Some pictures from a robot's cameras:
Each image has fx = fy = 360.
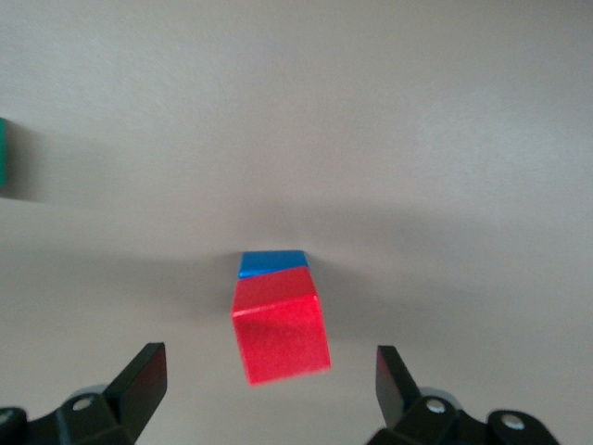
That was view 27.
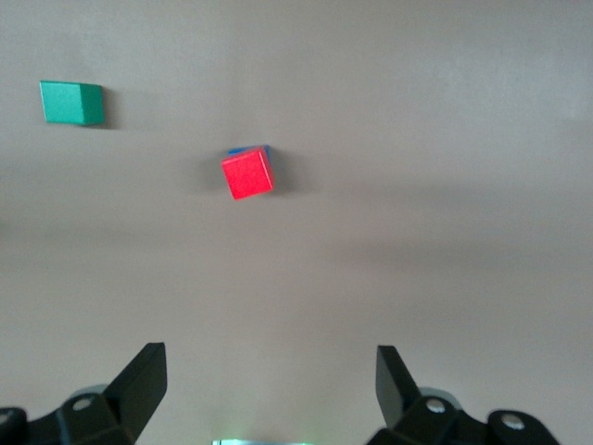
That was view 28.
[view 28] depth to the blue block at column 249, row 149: 18.1 inches
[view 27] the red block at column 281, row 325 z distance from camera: 7.7 inches
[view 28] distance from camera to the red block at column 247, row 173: 16.7 inches
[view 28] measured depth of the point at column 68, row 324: 23.1 inches
